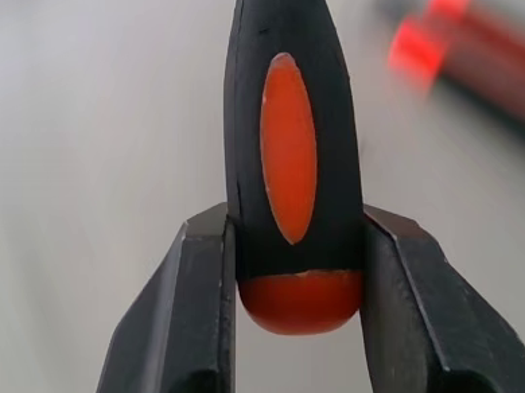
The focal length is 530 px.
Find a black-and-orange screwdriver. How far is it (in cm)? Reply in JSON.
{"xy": [291, 112], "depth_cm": 8.3}
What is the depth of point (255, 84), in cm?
8.5
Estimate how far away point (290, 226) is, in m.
0.08
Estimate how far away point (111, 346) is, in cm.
6.5
